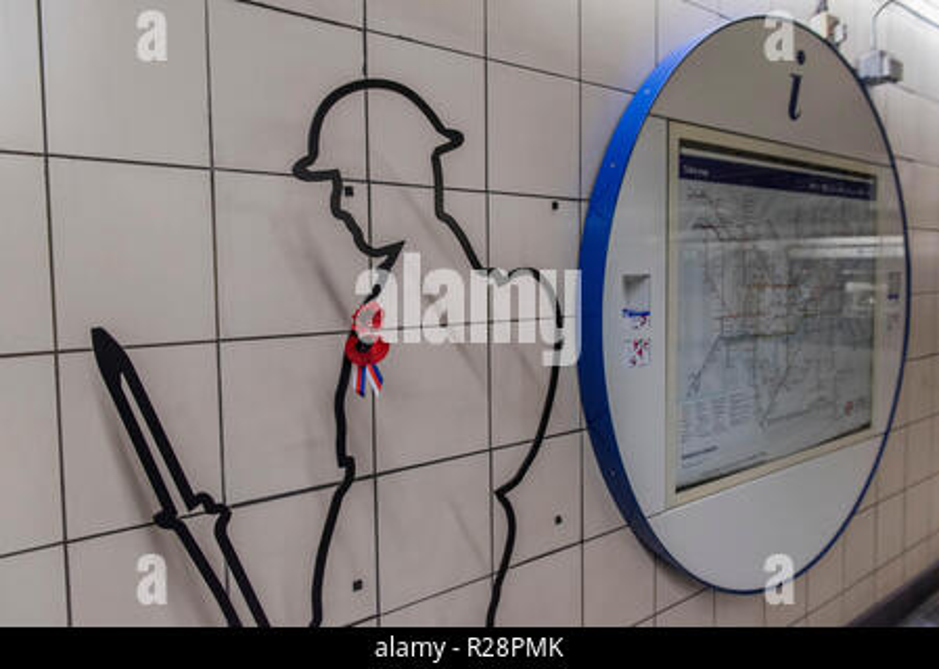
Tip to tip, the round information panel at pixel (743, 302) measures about 1.7 m.
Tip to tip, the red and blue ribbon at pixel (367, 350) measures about 0.2 m.
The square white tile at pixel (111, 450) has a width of 0.4 m.
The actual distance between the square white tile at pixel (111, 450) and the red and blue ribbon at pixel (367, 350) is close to 0.5 m.
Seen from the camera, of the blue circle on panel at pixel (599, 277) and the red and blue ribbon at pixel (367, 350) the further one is the blue circle on panel.
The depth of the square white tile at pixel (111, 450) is 1.3 m.
